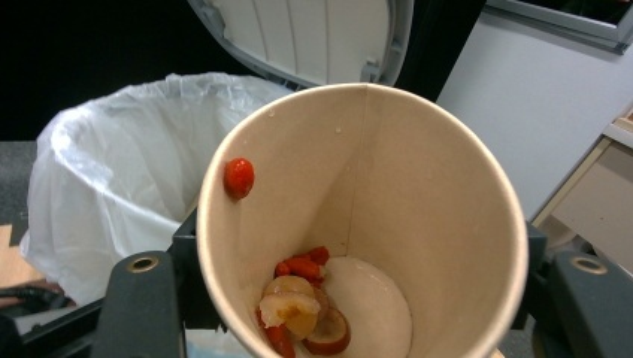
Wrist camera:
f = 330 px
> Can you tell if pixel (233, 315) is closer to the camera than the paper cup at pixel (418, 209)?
Yes.
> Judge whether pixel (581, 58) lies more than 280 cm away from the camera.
No.
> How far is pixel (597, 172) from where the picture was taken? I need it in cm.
114.2 cm.
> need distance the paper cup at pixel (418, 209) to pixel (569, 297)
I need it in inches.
2.4 in.
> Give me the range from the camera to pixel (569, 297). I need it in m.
0.057 m.
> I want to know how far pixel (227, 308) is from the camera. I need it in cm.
6.2 cm.
